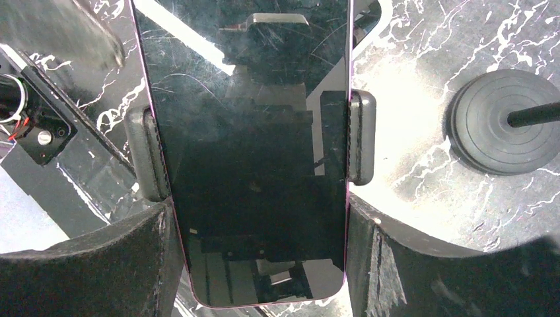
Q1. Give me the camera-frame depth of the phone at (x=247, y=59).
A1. 96 millimeters.

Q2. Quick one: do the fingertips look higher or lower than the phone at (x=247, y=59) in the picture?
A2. Lower.

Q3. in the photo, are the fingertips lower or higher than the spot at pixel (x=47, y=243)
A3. Higher.

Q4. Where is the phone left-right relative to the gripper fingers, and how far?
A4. Left by 3 millimeters.

